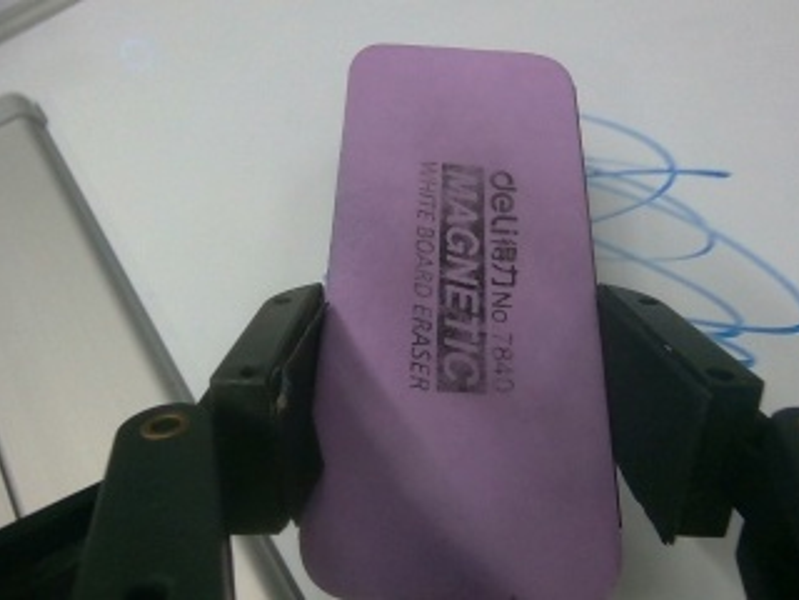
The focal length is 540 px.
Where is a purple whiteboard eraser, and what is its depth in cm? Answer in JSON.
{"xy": [460, 508], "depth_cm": 7.9}
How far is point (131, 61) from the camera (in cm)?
20.8
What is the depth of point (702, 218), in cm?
14.6
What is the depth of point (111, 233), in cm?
17.2
